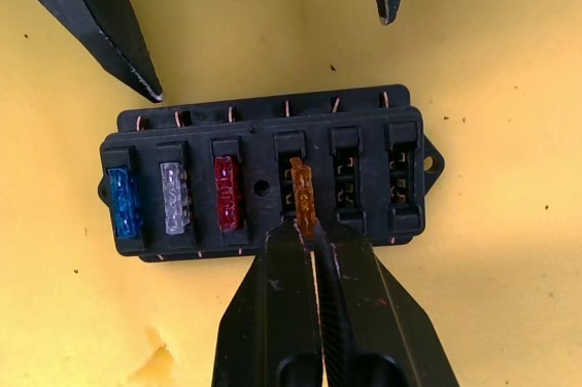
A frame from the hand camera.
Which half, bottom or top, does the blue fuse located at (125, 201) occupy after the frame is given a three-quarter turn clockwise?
bottom

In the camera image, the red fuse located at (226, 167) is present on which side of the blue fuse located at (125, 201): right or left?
right

